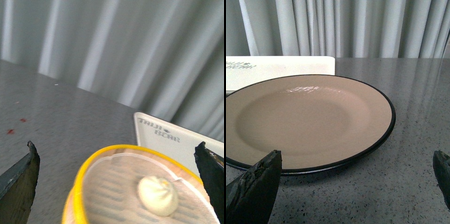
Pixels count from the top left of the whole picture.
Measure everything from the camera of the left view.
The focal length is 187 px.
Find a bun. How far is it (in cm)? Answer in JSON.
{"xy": [157, 195], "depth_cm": 25.2}
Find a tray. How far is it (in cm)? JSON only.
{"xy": [191, 140], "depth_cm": 62.5}
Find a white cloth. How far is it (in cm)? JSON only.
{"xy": [107, 187], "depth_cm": 27.1}
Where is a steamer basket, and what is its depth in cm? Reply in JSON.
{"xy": [75, 191], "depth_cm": 20.5}
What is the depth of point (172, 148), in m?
0.523
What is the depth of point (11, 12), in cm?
58.0
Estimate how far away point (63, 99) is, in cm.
54.9
